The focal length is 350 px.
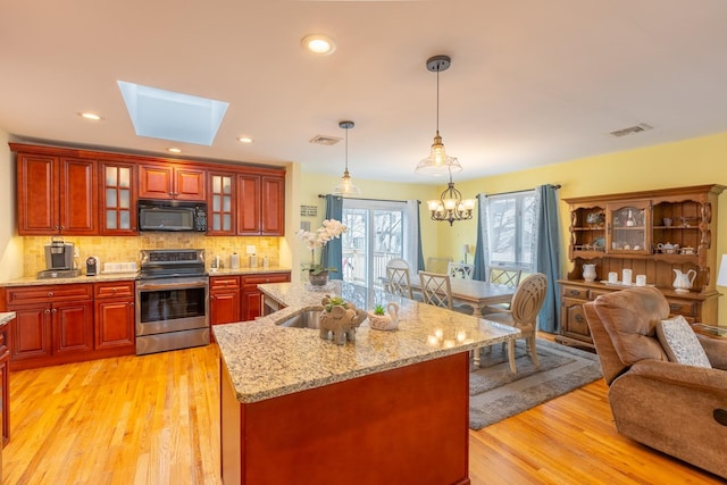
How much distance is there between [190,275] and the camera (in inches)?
165

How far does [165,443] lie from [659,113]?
457 centimetres

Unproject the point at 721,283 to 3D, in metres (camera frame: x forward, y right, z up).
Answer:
(3.05, 3.15, -0.36)

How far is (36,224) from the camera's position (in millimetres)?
3703

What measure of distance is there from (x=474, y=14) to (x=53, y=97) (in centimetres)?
297

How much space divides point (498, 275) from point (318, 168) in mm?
3218

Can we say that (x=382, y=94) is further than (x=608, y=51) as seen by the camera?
Yes

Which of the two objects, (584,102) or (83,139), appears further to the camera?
(83,139)

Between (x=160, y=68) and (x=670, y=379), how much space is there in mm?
3622

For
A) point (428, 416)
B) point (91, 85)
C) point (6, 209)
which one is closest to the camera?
point (428, 416)

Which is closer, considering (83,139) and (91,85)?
(91,85)

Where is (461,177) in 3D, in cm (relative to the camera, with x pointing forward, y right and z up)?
(604, 171, 113)

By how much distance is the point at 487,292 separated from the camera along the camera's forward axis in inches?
147

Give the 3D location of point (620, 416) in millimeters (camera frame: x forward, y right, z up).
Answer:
(2340, 1734, -1171)

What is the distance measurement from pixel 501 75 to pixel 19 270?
512cm

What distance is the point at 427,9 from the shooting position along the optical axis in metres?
1.61

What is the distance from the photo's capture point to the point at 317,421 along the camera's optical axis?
1.42 metres

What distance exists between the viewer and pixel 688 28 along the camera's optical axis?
1778 mm

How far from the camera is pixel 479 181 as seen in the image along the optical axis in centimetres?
609

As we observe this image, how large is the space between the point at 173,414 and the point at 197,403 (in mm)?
196

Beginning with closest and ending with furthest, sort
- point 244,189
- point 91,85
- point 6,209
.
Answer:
point 91,85 → point 6,209 → point 244,189

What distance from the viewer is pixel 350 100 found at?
266 cm

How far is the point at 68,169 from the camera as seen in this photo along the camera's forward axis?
381cm
